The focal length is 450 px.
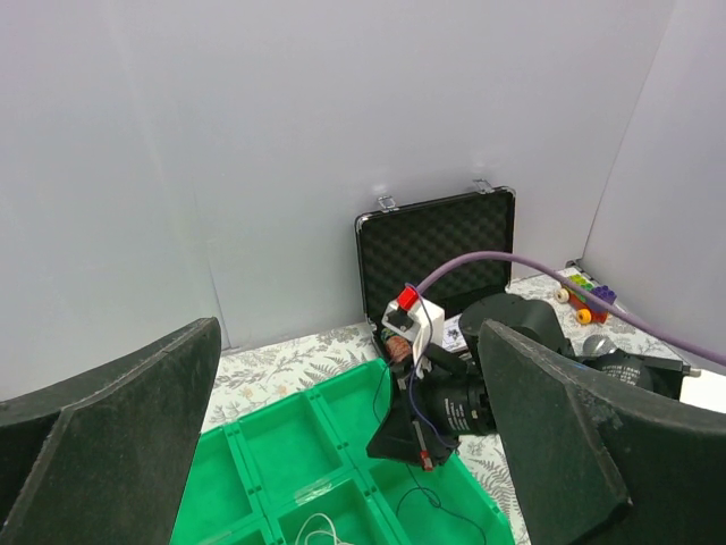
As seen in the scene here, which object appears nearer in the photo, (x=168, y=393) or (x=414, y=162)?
(x=168, y=393)

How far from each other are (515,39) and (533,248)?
0.436 m

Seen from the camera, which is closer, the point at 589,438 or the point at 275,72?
the point at 589,438

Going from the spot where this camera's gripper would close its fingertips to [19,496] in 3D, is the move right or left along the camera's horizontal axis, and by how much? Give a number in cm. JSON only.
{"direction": "left", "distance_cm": 4.5}

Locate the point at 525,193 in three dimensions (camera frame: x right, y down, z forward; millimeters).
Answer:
(331, -160, 855)

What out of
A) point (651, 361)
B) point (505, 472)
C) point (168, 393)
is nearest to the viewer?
point (168, 393)

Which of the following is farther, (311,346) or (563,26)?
(311,346)

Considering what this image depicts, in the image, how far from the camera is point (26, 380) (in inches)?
28.45

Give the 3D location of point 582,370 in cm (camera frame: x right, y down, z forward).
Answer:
(5.1, 2.1, 9.9)

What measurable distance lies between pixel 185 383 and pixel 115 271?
632 millimetres

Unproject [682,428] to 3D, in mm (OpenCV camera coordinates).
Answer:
(46, 21, 62)

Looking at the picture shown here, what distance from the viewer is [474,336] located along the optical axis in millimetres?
340

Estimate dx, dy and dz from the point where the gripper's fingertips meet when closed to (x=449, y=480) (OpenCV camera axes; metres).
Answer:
(0.128, 0.251, 0.435)

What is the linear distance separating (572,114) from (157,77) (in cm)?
67.2

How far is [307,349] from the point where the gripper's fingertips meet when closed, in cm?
69.0

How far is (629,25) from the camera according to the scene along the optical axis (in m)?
0.710

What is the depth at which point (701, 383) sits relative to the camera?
0.990 feet

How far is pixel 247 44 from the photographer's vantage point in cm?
55.4

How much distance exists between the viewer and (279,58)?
0.575m

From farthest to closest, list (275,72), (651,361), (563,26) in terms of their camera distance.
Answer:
1. (563,26)
2. (275,72)
3. (651,361)

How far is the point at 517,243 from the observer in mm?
927

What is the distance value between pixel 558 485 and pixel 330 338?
2.484 feet

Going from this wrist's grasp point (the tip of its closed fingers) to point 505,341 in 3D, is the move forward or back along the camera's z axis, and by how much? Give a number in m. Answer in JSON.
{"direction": "back", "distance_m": 0.024}

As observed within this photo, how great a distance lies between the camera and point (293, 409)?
687mm

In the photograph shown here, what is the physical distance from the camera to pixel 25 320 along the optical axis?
662 millimetres

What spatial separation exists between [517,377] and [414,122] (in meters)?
0.639

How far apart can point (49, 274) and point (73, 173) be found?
0.537ft
